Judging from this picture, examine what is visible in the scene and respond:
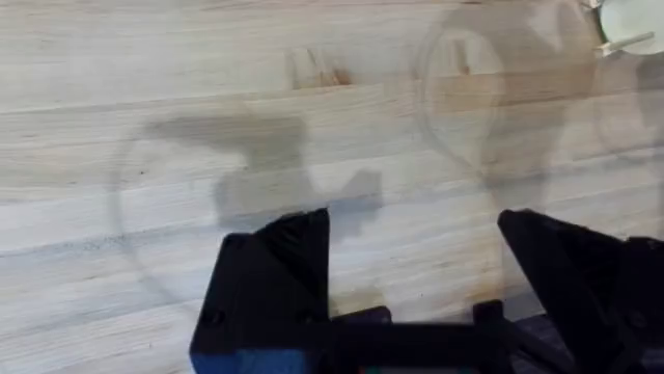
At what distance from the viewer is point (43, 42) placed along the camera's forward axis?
37.9 centimetres

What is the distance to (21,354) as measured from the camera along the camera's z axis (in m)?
0.401

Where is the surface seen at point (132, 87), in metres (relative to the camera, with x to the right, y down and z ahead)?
(-0.210, -0.110, 0.403)

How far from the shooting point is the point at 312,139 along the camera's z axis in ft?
1.498

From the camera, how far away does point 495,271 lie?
1.777 feet

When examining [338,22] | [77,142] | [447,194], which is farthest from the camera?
[447,194]

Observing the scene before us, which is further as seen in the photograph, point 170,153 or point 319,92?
point 319,92

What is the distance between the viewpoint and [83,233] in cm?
40.4

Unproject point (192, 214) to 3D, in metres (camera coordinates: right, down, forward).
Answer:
(-0.155, 0.027, 0.430)

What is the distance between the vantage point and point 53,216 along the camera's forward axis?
396mm

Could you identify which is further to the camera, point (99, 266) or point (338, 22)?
point (338, 22)

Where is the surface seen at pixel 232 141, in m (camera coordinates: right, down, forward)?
(-0.110, -0.056, 0.434)

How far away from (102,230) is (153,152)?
0.100 metres

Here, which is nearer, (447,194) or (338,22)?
(338,22)

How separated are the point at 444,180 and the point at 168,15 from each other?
38.4 centimetres

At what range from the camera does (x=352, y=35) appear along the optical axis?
1.497 ft

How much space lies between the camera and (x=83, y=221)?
40.3 cm

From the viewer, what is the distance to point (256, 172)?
44.4 cm

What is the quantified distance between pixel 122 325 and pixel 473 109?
0.505m

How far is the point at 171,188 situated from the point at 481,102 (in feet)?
1.339

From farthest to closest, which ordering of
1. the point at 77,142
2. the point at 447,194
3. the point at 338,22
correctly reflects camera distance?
the point at 447,194 > the point at 338,22 > the point at 77,142

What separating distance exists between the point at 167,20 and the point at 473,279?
0.504 m

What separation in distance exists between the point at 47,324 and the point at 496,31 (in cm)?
64.2
